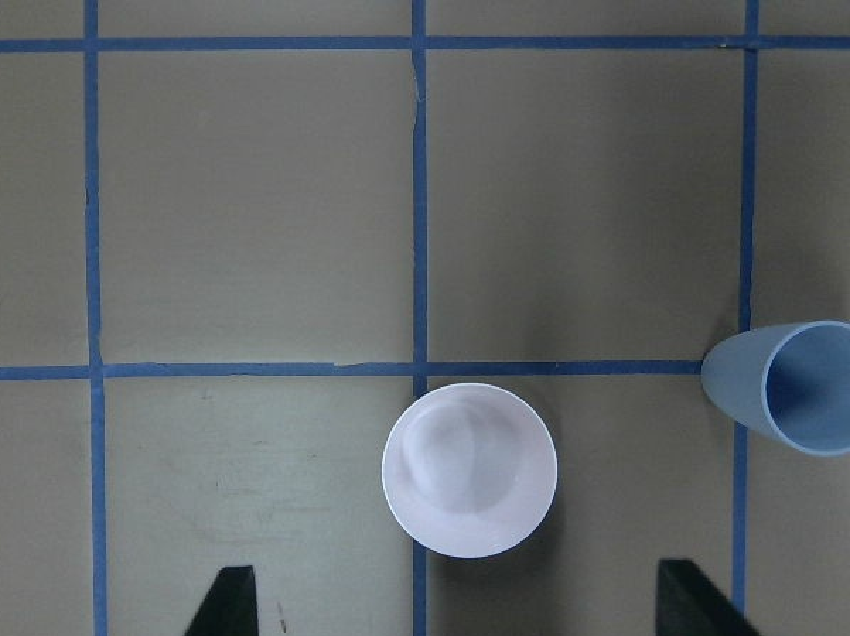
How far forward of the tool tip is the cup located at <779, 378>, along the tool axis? 31.3 cm
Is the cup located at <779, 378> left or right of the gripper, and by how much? 25.7 cm to the right
